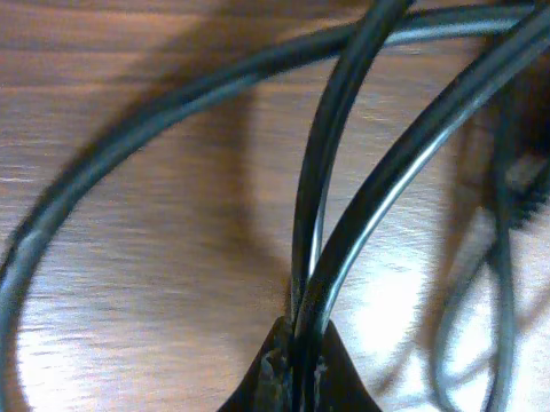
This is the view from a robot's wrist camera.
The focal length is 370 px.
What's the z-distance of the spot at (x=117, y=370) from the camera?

100 mm.

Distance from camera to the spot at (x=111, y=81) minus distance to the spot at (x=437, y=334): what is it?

-38 mm.

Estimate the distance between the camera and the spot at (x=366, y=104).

84 mm.

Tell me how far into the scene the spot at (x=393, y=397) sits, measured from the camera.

121 mm.

